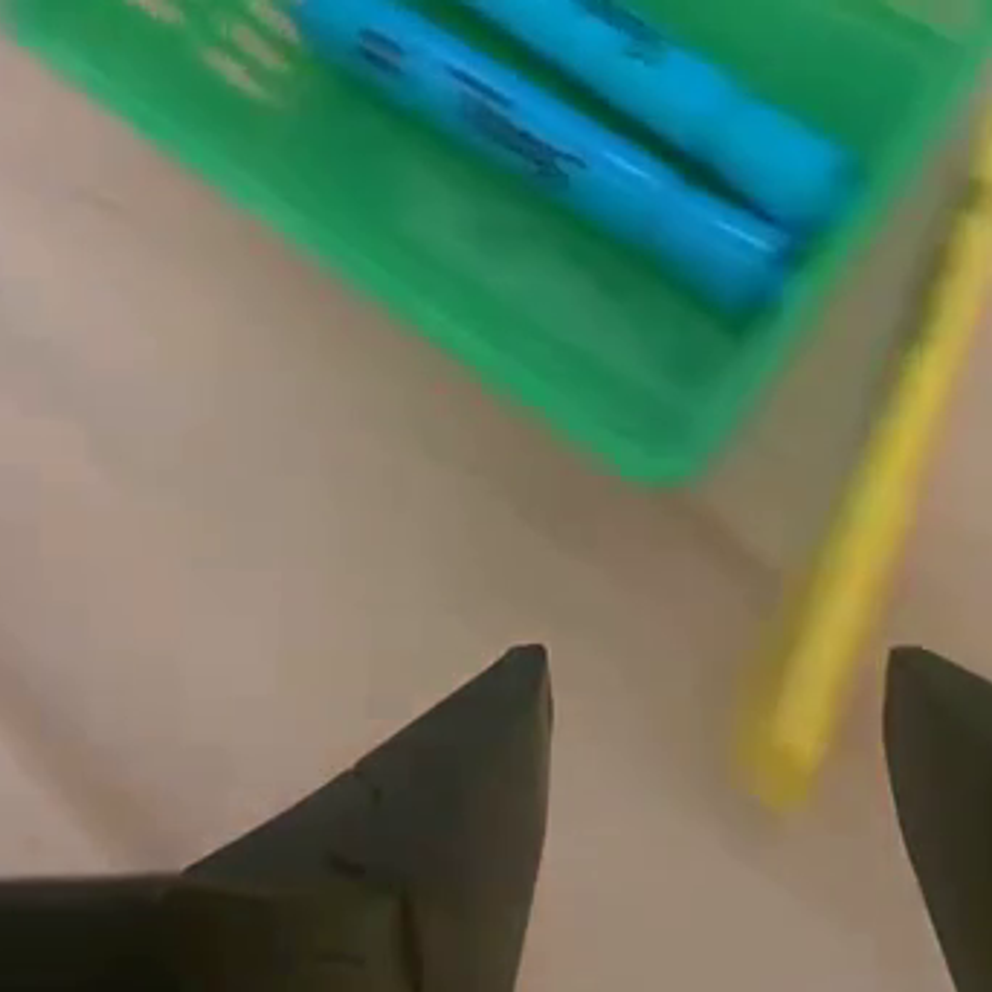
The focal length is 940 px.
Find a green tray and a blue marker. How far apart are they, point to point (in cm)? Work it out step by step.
Green tray: pixel (581, 335), depth ≈ 19.3 cm
Blue marker: pixel (523, 129), depth ≈ 17.6 cm
Offset in the image plane ≈ 3.7 cm
Depth offset = 19.3 - 17.6 = 1.7 cm
Distance = sqrt(offset in the image plane^2 + depth offset^2) = sqrt(3.7^2 + 1.7^2) = 4.1 cm
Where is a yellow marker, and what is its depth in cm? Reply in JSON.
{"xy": [833, 607], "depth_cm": 17.4}
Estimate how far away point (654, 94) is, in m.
0.174
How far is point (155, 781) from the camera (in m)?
0.209
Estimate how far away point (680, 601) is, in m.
0.185
